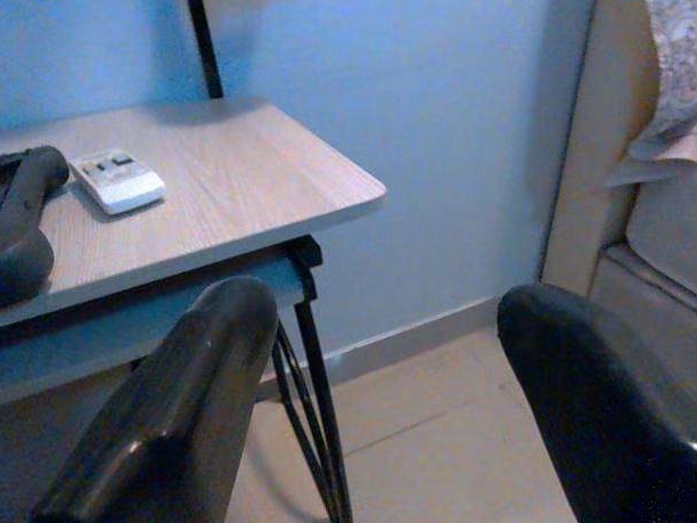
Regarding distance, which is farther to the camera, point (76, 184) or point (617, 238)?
point (617, 238)

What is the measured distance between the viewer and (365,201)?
350mm

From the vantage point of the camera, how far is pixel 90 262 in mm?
306

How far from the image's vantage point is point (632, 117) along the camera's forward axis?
779 mm

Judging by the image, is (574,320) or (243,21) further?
(243,21)

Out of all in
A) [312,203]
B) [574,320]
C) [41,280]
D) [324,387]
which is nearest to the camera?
[574,320]

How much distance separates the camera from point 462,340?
3.832 ft

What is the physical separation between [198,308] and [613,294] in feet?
3.541

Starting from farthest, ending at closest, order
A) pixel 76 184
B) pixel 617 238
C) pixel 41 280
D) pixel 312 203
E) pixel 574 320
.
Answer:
pixel 617 238, pixel 76 184, pixel 312 203, pixel 41 280, pixel 574 320

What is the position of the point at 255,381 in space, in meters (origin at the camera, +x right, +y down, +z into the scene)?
(-0.018, 0.024, 0.093)

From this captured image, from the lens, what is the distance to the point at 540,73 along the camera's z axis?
0.879 meters

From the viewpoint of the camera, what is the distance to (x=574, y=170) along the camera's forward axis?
3.180 ft

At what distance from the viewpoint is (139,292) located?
0.346m

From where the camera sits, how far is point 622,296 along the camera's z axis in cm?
96.1

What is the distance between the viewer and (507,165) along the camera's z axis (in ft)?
3.155

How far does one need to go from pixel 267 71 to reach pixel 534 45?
1.656 feet

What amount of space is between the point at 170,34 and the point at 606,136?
2.479 ft

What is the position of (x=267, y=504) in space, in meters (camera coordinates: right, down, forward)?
(-0.141, 0.423, 0.809)

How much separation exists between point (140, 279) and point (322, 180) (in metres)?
0.161

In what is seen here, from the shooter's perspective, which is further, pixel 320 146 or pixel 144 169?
pixel 320 146

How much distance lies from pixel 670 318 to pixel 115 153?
0.965m

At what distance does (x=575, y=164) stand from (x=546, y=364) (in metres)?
1.007

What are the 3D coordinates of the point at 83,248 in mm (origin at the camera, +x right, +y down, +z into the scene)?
(-184, -9, 324)
